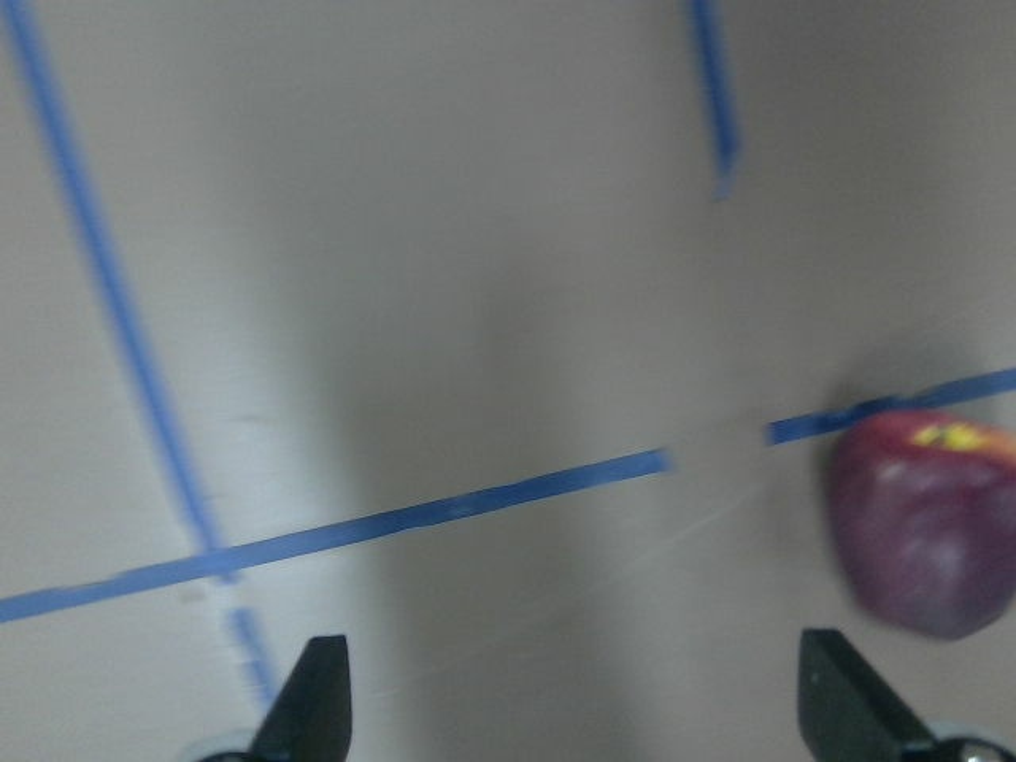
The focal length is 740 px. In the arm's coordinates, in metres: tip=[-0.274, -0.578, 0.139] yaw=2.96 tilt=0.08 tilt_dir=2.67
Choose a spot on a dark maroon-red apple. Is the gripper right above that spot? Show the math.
Dark maroon-red apple: at (918, 480)
Spot straight below the gripper: (517, 473)
Error right in the image ≈ 0.149 m
Error up in the image ≈ 0.003 m
Image right, in the arm's axes = (cos(yaw), sin(yaw)) = (cos(2.96), sin(2.96)) = (-0.984, 0.181)
Image up, in the arm's axes = (-sin(yaw), cos(yaw)) = (-0.181, -0.984)
Move = error right * image right + error up * image up = 0.149 * (-0.984, 0.181) + 0.003 * (-0.181, -0.984) = (-0.147, 0.024) m
Target = tip + move = (-0.274, -0.578) + (-0.147, 0.024) = (-0.421, -0.554) m
Length of the move = sqrt((-0.147)^2 + 0.024^2) = 0.149 m
Lined up (within 0.02 m)? 0.149 >= 0.02, so no
